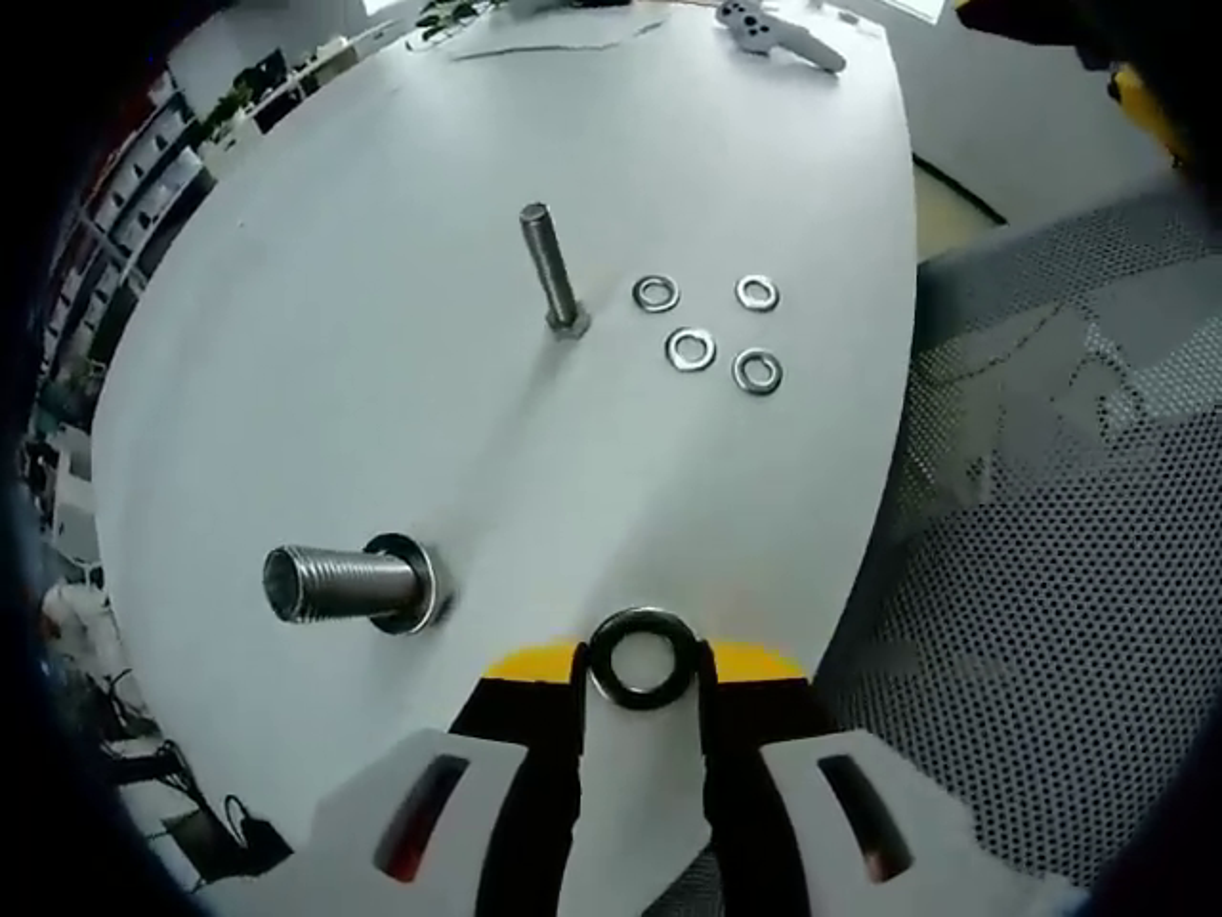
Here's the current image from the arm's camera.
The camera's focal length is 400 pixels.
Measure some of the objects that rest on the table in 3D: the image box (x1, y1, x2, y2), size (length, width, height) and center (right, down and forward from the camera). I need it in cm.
- metal bolt: [519, 203, 590, 338], [1.4, 1.0, 6.1], [-1.9, -5.9, 12.5] cm

